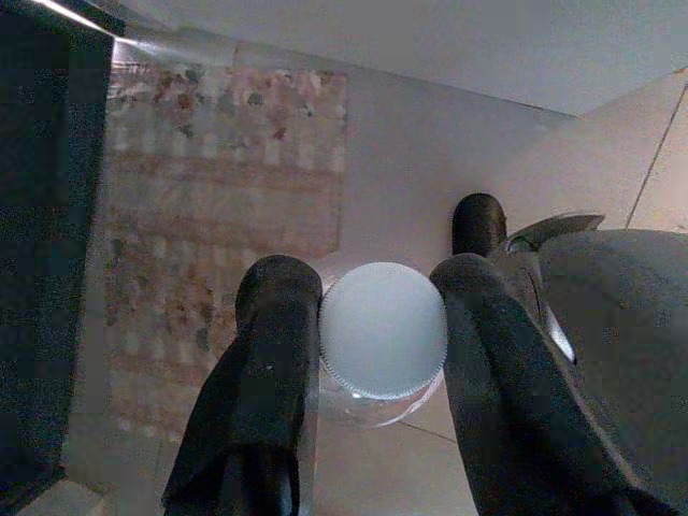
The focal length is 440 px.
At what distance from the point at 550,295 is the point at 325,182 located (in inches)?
17.97

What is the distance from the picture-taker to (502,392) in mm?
62

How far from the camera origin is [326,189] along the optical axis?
653mm

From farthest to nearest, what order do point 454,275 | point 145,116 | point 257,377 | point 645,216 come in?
point 145,116 → point 645,216 → point 454,275 → point 257,377

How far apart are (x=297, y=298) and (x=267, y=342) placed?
17mm

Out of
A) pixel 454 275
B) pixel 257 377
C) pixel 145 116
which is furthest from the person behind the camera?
pixel 145 116

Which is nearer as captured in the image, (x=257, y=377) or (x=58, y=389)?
(x=257, y=377)

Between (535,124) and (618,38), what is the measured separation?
0.271 meters

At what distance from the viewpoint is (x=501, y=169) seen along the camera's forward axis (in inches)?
23.38

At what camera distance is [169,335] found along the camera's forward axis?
2.459 ft

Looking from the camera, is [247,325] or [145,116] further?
[145,116]

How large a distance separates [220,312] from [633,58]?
2.070ft

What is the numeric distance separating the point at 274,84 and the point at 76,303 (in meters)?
0.508

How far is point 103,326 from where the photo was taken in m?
0.771

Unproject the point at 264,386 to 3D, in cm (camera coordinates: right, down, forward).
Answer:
(-1.1, 1.8, 6.0)

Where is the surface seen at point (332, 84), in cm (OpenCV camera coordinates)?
(-2.3, -24.7, 62.4)

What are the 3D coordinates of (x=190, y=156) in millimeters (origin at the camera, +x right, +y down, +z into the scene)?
(-249, -158, 685)

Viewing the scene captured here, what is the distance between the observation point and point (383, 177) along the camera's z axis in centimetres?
63.3

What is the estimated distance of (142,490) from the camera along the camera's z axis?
0.827m

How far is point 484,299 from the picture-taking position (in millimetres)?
79

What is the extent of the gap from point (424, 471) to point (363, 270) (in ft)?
2.288

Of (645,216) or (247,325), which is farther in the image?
(645,216)

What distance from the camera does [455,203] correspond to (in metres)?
0.616
